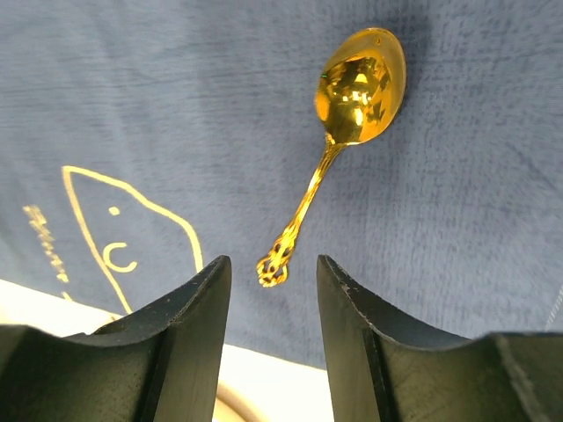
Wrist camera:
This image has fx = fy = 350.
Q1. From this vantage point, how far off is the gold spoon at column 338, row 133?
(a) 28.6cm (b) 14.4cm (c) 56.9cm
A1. (b)

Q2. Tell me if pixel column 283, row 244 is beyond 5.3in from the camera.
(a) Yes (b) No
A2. (a)

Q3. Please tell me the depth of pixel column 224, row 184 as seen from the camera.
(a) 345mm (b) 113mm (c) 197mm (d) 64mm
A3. (c)

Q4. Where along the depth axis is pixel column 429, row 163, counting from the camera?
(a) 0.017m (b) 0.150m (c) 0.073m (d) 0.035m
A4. (b)

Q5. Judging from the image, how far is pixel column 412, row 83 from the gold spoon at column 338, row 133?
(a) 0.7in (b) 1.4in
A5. (b)

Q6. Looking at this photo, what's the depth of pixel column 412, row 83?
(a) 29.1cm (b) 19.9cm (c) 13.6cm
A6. (c)

